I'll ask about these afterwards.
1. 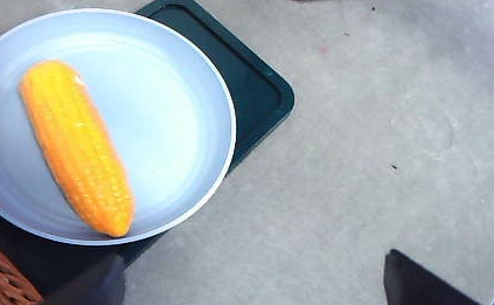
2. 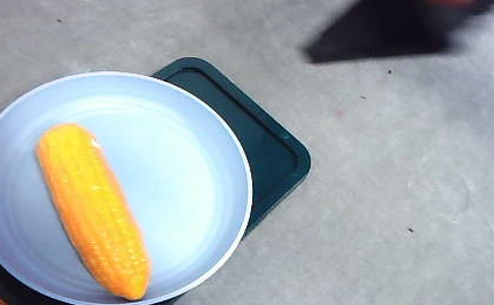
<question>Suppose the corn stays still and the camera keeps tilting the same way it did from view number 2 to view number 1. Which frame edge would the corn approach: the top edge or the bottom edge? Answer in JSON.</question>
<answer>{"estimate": "the top edge"}</answer>
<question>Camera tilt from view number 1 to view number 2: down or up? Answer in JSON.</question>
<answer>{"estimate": "up"}</answer>
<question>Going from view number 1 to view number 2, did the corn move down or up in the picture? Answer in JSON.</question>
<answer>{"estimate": "down"}</answer>
